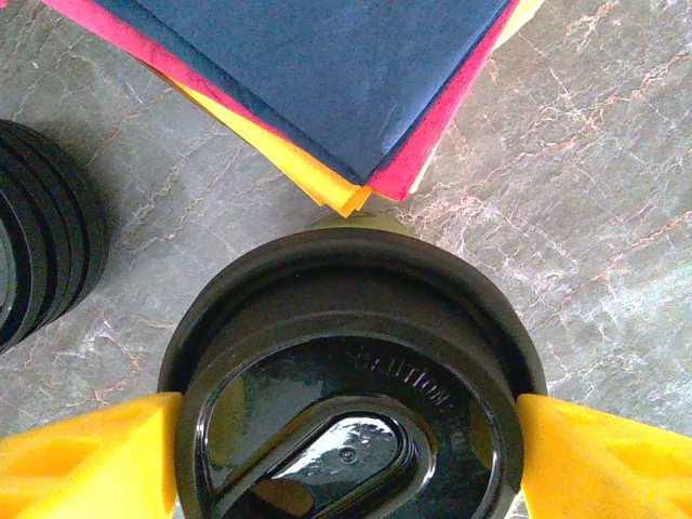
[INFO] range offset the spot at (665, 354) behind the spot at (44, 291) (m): 0.060
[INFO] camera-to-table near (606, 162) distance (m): 0.184
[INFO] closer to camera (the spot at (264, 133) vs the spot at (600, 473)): spot at (600, 473)
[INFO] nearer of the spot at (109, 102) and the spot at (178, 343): spot at (178, 343)
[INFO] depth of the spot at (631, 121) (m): 0.179
